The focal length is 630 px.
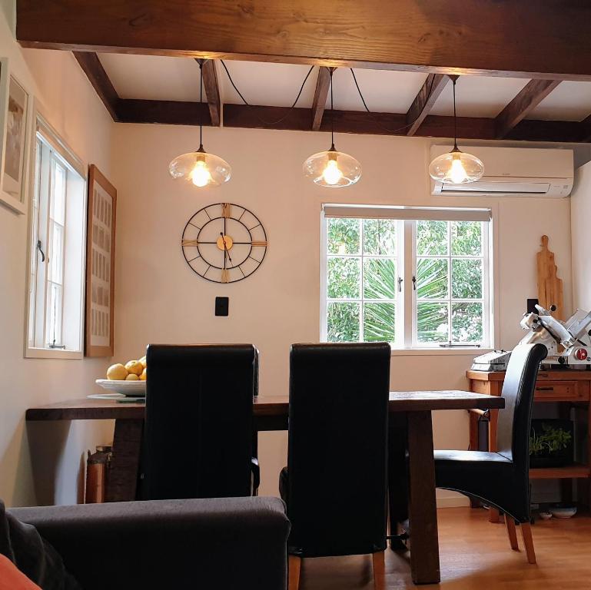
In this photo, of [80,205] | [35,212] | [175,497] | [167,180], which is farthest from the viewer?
[167,180]

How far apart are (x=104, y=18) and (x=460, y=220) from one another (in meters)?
2.71

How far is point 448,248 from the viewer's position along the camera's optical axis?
4.42 meters

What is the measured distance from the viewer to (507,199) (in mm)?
4387

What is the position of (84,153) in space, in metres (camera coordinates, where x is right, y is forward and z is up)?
(-1.14, 3.37, 0.76)

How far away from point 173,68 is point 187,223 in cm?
98

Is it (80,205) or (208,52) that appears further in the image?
(80,205)

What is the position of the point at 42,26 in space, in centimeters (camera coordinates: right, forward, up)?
(-98, 244, 105)

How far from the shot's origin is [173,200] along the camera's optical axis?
412 centimetres

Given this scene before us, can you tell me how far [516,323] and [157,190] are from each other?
102 inches

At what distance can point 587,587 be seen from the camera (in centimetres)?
257

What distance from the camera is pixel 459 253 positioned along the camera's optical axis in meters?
4.44

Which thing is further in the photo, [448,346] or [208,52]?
[448,346]

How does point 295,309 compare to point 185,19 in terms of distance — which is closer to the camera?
point 185,19

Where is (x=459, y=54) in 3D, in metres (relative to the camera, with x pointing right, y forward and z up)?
(0.70, 2.68, 1.03)

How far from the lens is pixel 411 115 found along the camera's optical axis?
13.5 feet

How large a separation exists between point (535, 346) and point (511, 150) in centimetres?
195

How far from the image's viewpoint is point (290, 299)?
4133 millimetres

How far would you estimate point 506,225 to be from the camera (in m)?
4.38

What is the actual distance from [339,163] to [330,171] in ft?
0.20

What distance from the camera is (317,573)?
2.79 metres

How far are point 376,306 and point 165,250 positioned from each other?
148cm

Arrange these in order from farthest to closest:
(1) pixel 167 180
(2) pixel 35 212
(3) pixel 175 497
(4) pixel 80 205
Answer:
(1) pixel 167 180 > (4) pixel 80 205 > (2) pixel 35 212 > (3) pixel 175 497
